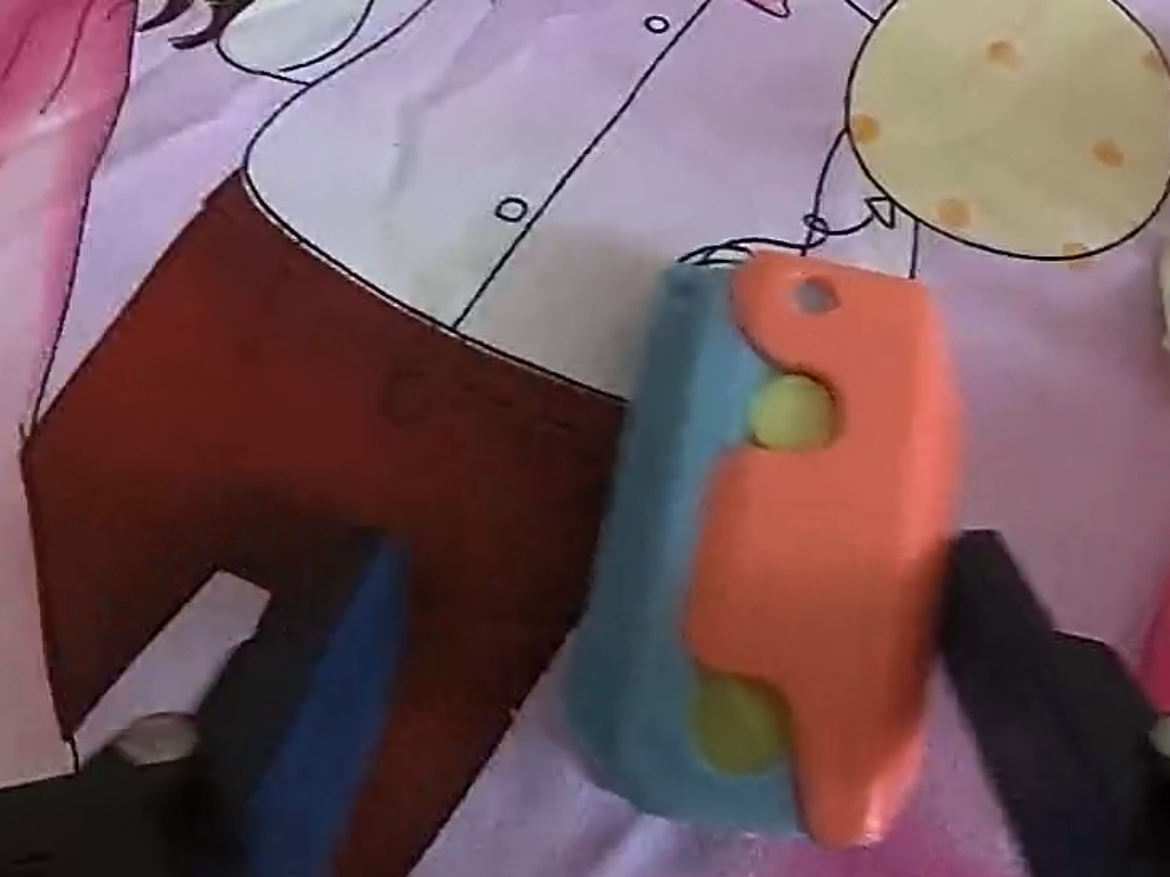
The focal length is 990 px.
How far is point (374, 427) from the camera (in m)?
0.128
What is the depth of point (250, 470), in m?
0.124
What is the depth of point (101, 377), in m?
0.126
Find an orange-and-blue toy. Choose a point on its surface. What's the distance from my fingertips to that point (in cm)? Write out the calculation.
Where the fingertips would meet: at (662, 552), depth ≈ 13.1 cm
Orange-and-blue toy: at (752, 650), depth ≈ 10.2 cm
Forward = object depth - fingertip depth = 10.2 - 13.1 = -2.9 cm
Right of the fingertips ≈ 1.0 cm
Down from the fingertips ≈ 0.4 cm
Total distance = √(forward² + right² + down²) = √((-2.9)² + 1.0² + 0.4²) = 3.1 cm
